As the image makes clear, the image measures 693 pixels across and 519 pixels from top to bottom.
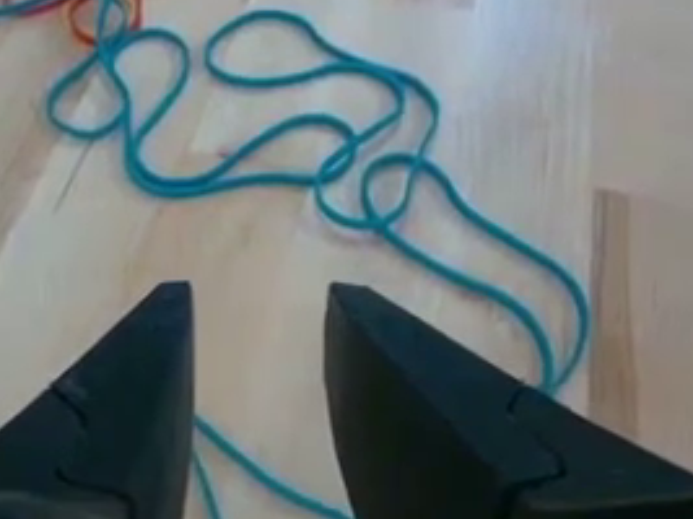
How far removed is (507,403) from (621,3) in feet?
0.968

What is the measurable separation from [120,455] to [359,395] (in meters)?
0.036

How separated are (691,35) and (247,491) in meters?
0.231

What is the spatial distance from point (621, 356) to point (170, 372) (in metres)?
0.195

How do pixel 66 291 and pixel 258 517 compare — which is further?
pixel 66 291

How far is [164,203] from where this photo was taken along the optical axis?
0.889 feet

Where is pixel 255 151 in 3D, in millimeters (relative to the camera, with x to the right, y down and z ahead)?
(-31, -36, 285)

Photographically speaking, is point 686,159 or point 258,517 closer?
point 258,517

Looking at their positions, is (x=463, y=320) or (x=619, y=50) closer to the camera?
(x=463, y=320)

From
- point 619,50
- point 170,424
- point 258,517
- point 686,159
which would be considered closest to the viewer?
point 170,424

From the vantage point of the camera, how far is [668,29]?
1.079ft

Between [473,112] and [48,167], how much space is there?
14.8 centimetres

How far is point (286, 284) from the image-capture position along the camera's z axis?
0.256m

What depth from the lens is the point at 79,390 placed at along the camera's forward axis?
0.240 feet

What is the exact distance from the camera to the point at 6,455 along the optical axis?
0.061 meters

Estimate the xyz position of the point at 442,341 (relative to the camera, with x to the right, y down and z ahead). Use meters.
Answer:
(0.009, 0.008, 0.092)

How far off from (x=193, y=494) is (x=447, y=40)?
7.50 inches

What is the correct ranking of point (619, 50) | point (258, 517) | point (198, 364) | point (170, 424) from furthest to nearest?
1. point (619, 50)
2. point (198, 364)
3. point (258, 517)
4. point (170, 424)

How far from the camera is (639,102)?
307 mm

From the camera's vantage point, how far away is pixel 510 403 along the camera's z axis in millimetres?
78

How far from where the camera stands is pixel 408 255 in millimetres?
265

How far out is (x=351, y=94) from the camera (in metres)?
0.303

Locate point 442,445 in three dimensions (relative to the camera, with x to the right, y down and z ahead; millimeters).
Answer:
(8, 15, 75)
